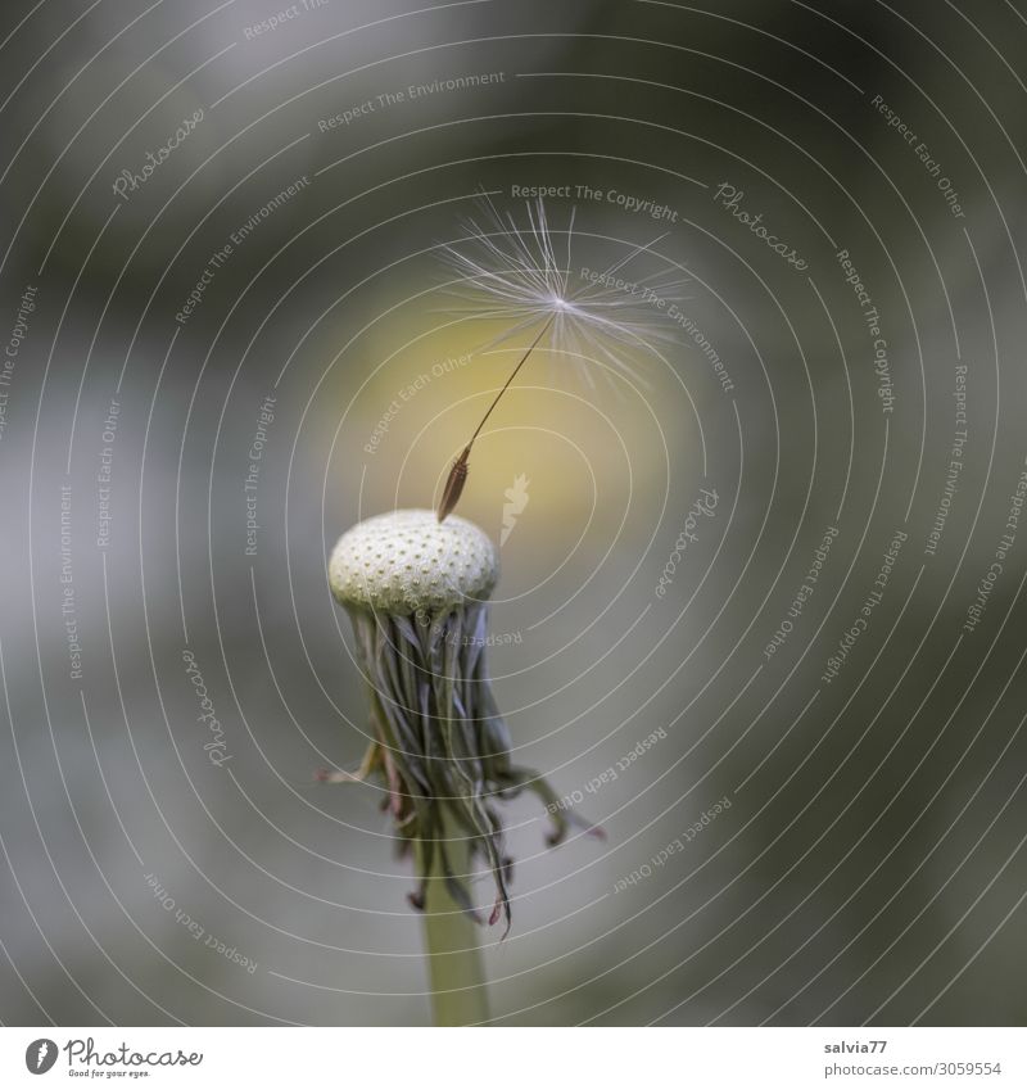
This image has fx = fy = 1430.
From end to end, how long is the flower head seen at (431, 691)? In millimeters, please.
=> 23
What is the true 3D distance from the dimpled seed head seen at (412, 562) to the flower head seen at (431, 691)? In millimeters, please.
=> 9
What's the minimum gripper opening that fits around the green stem seen at (451, 939)? In millimeters, please.
=> 3
